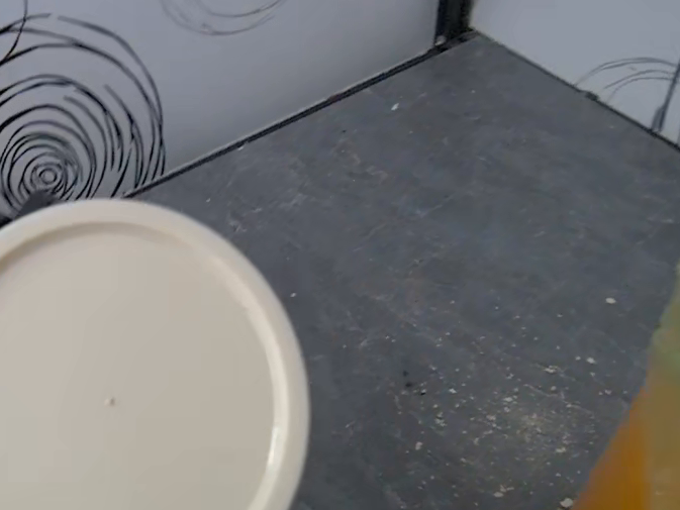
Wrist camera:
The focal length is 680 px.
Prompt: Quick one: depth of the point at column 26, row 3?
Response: It's about 63.6 cm away.

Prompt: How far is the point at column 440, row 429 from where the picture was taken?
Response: Roughly 54.6 cm.

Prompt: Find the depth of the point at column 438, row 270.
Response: Close to 66.1 cm.

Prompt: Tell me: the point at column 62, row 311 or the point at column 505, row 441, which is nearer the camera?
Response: The point at column 62, row 311.

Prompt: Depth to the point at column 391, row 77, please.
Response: It's 87.1 cm away.

